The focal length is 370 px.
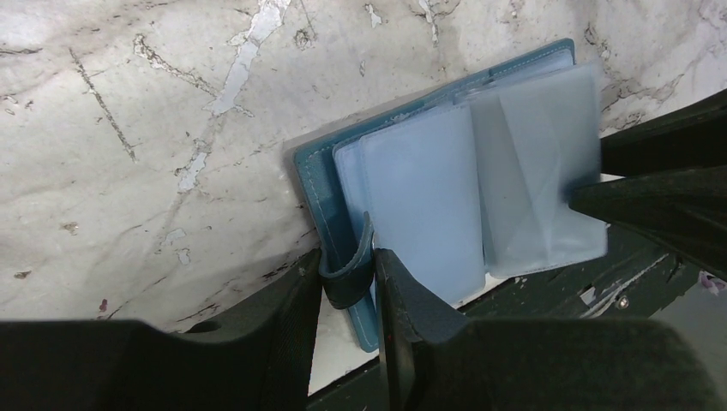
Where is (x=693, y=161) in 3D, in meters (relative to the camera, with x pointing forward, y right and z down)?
(0.149, 0.132, -0.020)

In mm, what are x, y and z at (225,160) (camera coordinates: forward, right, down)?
(126, -48, -17)

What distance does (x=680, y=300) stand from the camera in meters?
0.355

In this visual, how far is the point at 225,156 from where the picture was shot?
0.414 feet

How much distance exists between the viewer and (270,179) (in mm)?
136

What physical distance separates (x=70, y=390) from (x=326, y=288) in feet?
0.354

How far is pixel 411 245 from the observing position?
16.1 cm

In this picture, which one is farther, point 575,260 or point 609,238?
point 609,238

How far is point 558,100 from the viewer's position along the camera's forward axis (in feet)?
0.509

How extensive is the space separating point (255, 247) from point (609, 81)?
22.2 centimetres

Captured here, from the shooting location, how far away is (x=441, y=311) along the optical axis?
0.083 m

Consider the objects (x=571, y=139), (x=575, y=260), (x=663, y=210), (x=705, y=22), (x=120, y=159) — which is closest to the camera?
(x=120, y=159)

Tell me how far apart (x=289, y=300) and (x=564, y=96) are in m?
0.140

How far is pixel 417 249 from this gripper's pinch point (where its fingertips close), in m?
0.032

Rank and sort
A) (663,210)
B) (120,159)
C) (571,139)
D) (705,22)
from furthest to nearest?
(705,22) > (571,139) > (663,210) > (120,159)

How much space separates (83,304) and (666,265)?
404mm

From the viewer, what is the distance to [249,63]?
0.122 m

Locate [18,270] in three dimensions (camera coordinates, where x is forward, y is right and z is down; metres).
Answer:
(0.106, -0.101, 0.017)

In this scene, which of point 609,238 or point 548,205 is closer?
point 548,205

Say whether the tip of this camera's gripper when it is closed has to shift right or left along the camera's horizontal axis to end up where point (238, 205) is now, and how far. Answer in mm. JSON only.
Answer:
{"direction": "left", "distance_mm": 38}

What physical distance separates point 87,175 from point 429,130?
0.118 meters

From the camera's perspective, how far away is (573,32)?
7.61 inches

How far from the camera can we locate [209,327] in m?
0.072

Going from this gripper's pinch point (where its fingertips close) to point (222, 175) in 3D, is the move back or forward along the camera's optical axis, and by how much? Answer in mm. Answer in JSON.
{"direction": "back", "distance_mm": 22}

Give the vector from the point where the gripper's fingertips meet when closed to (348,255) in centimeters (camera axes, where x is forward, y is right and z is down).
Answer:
(0.2, 0.0, 0.0)

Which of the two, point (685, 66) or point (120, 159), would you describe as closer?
point (120, 159)

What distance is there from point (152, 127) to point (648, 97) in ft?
0.946
